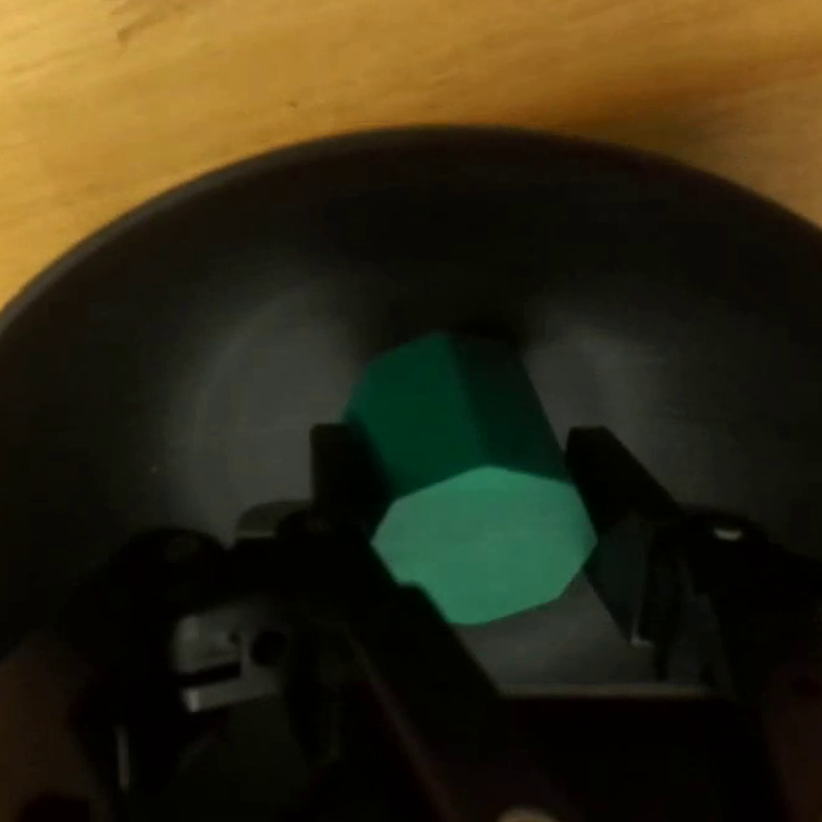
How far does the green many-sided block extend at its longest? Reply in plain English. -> Based on the photo, the length of the green many-sided block is estimated at 0.051 meters.
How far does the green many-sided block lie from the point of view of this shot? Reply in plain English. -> The z-distance from the camera to the green many-sided block is 0.145 meters.
